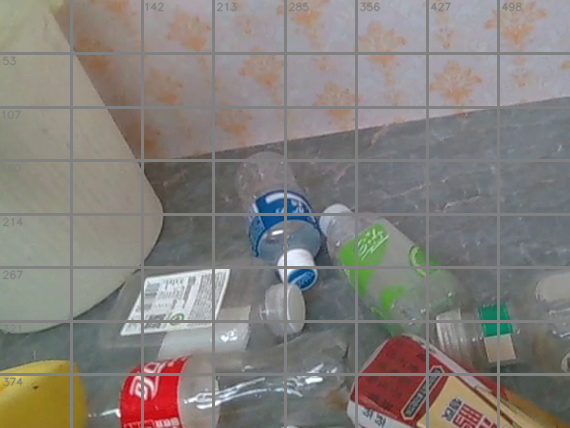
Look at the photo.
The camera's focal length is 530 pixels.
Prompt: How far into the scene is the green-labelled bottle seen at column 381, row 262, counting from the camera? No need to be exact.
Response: 15 in

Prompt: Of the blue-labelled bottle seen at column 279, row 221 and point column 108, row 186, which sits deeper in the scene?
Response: point column 108, row 186

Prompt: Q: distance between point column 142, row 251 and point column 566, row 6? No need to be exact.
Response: 20 in

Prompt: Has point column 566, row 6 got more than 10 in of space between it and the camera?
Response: yep

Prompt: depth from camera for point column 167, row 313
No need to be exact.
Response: 18 in

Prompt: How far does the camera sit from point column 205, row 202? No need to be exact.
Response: 25 in

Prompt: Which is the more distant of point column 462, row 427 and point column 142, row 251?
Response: point column 142, row 251

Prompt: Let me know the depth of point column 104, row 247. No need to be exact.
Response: 22 in

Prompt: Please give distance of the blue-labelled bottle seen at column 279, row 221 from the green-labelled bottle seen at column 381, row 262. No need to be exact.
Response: 4 in

